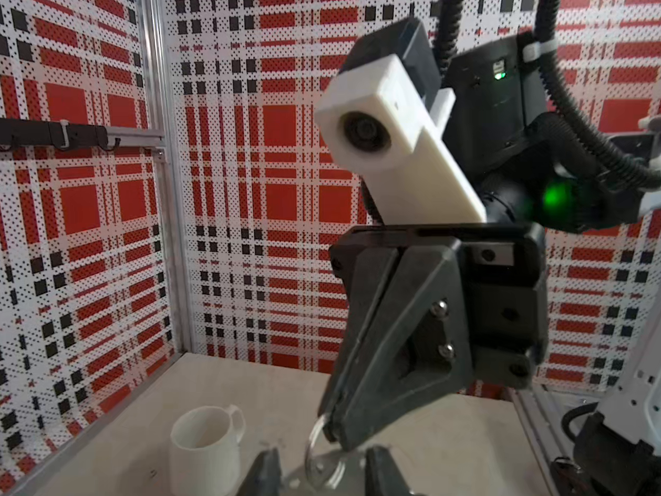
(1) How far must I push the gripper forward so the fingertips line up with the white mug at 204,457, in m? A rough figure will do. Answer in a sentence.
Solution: Along the tool axis, the white mug at 204,457 sits beyond the tool tip by 0.24 m.
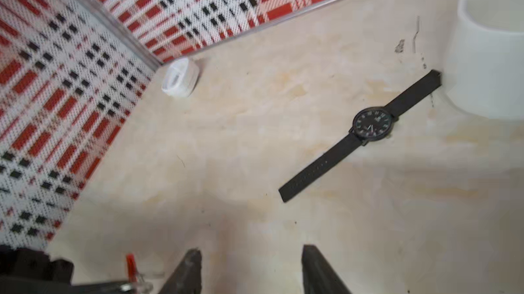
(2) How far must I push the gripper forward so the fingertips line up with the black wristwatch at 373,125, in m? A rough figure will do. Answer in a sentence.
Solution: Along the tool axis, the black wristwatch at 373,125 sits beyond the tool tip by 0.17 m.
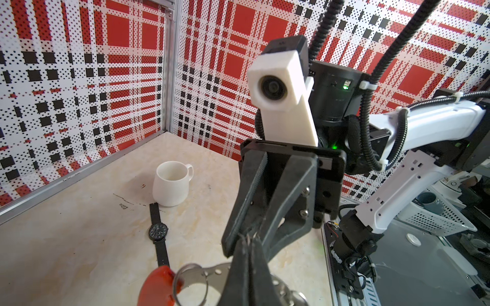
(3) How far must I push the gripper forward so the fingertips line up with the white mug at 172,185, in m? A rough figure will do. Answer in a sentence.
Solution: Along the tool axis, the white mug at 172,185 sits beyond the tool tip by 0.30 m.
